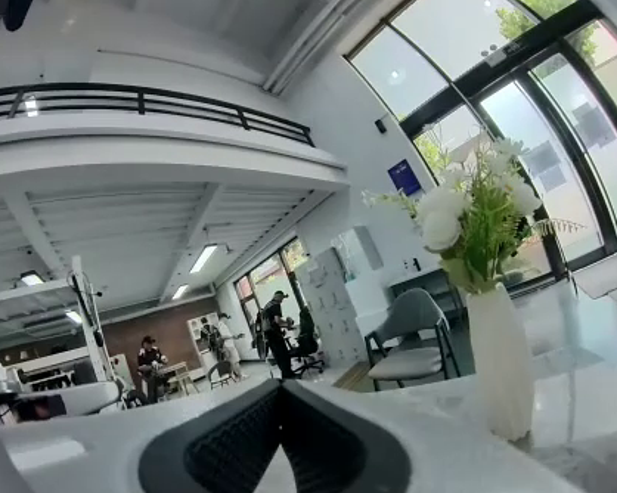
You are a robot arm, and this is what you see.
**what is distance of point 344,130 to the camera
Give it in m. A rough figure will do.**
approximately 3.4 m

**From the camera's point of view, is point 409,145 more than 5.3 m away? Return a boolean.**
false

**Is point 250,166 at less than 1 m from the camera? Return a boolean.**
false

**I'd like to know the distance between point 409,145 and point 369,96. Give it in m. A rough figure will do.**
approximately 1.0 m

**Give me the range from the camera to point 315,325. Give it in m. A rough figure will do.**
approximately 3.9 m

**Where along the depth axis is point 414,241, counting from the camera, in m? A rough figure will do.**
approximately 2.9 m

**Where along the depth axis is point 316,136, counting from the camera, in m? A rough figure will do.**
approximately 3.7 m

